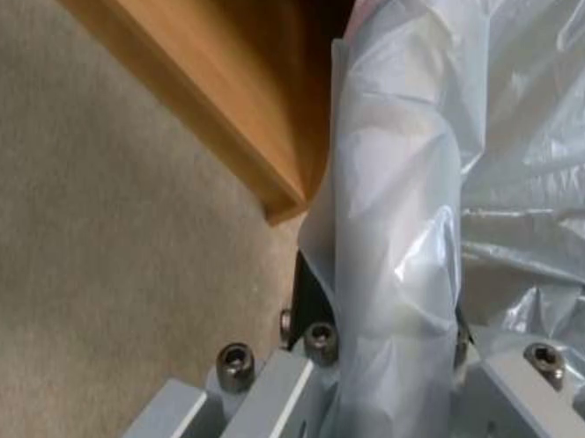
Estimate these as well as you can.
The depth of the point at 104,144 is 0.423 m.
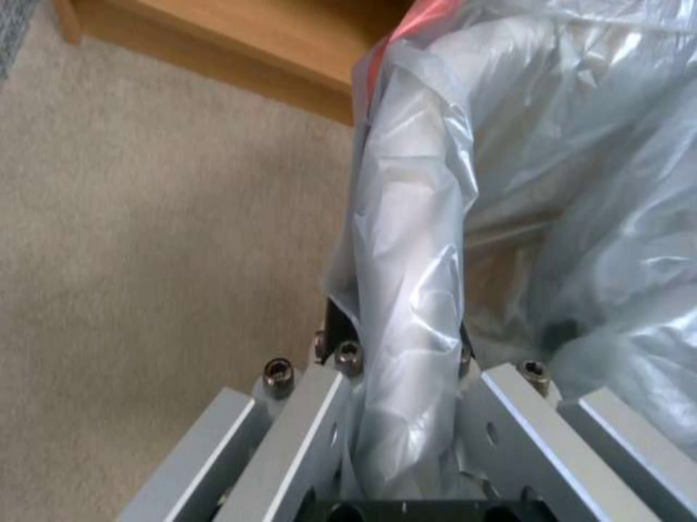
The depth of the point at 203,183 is 0.395 m.
